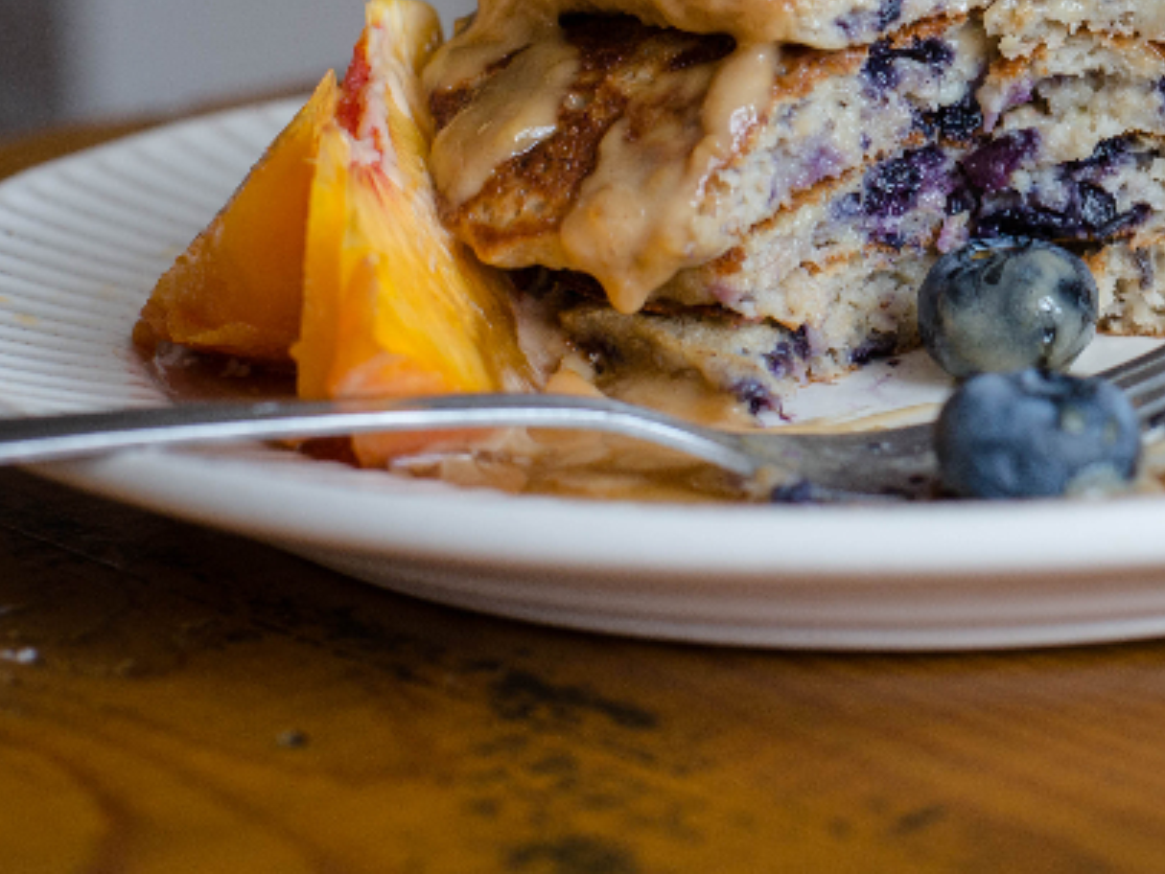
camera depth of the orange slice @ <248, 254>: 16 inches
greater camera distance (the stack of pancakes, the spot at <44, 524>): the stack of pancakes
depth reading for the peach slice @ <392, 245>: 16 inches
closer one (the spot at <634, 185>, the blueberry @ <1036, 435>): the blueberry @ <1036, 435>
the spot at <231, 334> z distance from camera: 17 inches
the spot at <352, 619> depth (from camera): 15 inches
distance from the peach slice @ <392, 245> to the stack of pancakes @ <904, 90>: 3 inches
